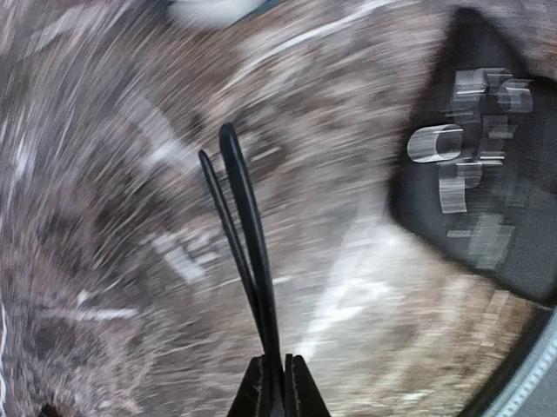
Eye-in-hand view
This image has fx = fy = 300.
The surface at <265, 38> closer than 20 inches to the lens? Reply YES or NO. YES
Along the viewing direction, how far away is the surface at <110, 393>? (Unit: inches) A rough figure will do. 7 inches
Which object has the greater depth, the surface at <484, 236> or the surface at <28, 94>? the surface at <484, 236>
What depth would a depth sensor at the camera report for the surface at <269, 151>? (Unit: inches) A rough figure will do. 7 inches
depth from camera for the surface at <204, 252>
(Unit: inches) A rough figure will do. 7 inches
